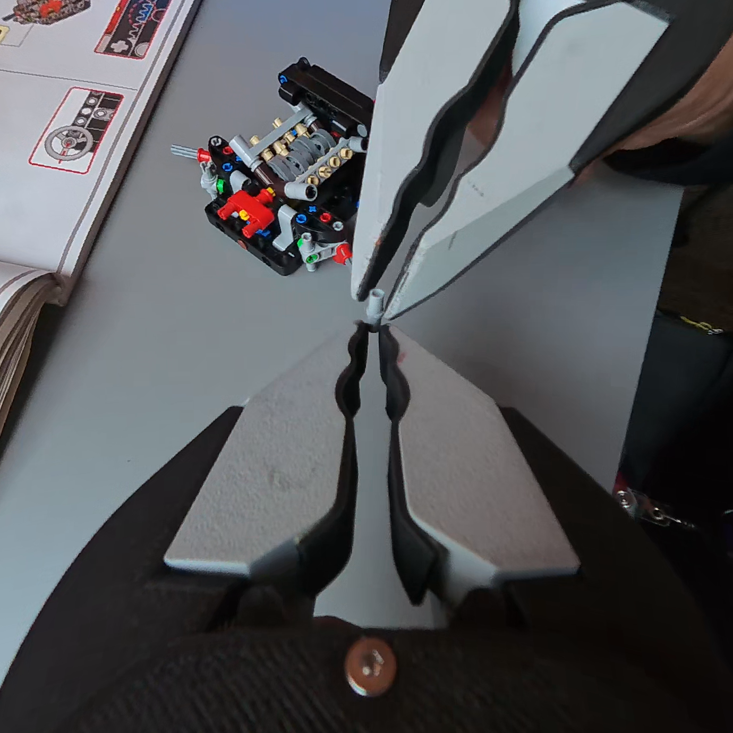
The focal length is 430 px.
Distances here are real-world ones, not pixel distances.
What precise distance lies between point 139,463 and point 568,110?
20.2cm

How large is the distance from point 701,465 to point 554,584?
0.265m

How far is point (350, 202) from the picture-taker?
22.6cm

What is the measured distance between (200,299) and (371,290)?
0.380 ft

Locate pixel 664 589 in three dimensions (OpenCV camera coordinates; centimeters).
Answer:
(4.3, 3.2, 6.0)

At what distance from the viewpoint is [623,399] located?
0.675 ft

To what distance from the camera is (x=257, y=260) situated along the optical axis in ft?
0.738

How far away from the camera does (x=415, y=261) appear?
0.123m

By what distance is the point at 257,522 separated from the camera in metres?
0.071

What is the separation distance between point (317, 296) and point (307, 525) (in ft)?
0.532

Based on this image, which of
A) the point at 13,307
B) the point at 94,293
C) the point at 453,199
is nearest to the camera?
the point at 453,199

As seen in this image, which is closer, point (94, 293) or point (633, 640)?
point (633, 640)

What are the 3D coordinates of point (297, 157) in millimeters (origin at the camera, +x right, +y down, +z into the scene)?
(-33, -102, 208)

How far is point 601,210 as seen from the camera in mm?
243

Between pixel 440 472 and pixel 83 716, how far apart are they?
0.058 meters

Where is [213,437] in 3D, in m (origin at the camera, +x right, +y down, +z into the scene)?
(-0.031, 0.014, 0.088)

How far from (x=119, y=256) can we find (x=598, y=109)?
0.717ft

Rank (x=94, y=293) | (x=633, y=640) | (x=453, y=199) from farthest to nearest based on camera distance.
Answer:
(x=94, y=293) > (x=453, y=199) > (x=633, y=640)

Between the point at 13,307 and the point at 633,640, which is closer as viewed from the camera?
the point at 633,640

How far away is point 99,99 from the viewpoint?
0.251 metres

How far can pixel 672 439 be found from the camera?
0.300m

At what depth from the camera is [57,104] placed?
0.248m
